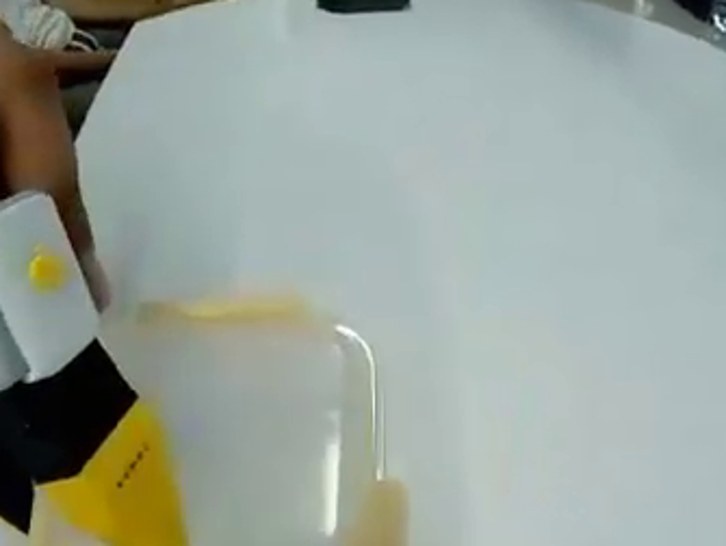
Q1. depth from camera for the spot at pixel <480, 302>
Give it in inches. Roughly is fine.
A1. Depth: 9 in.

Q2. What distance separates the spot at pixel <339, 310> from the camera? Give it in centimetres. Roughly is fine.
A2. Roughly 23 cm from the viewpoint.

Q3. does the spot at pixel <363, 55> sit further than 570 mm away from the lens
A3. no

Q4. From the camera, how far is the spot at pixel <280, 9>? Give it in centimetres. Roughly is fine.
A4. That's 45 cm.

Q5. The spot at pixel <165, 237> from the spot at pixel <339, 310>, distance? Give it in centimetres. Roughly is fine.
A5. approx 12 cm

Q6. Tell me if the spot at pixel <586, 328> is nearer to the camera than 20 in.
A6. yes

